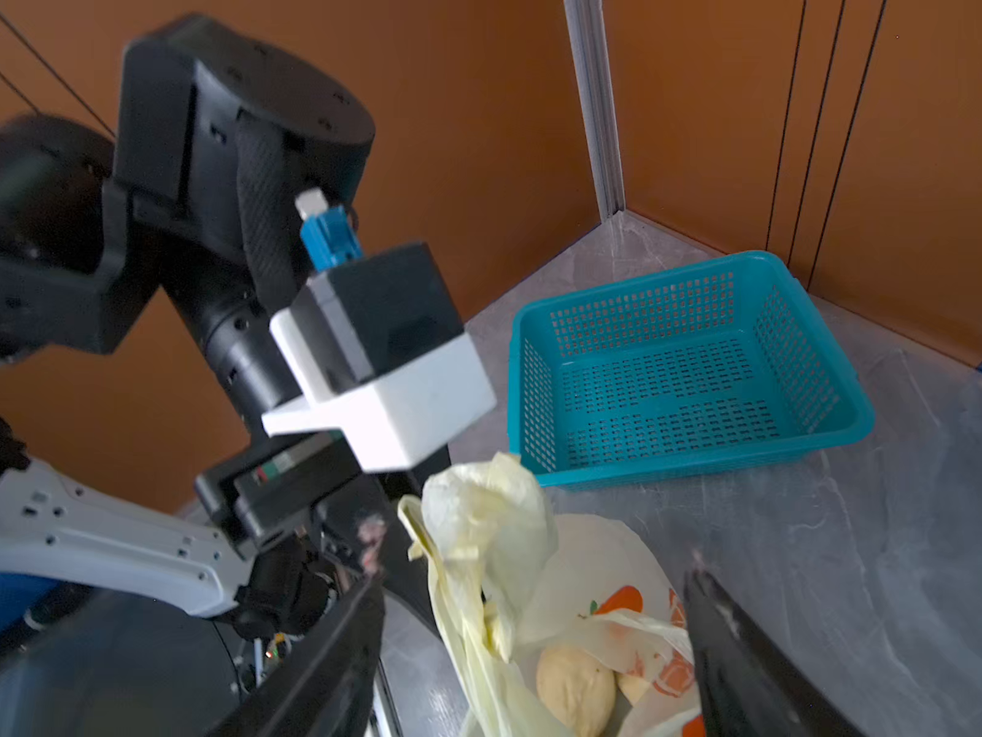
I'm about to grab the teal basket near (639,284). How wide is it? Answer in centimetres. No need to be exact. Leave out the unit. 36
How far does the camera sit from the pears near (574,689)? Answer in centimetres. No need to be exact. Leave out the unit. 35
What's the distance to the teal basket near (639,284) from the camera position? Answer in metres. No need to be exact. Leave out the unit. 0.57
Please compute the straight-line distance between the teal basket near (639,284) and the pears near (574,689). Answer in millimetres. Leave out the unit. 432
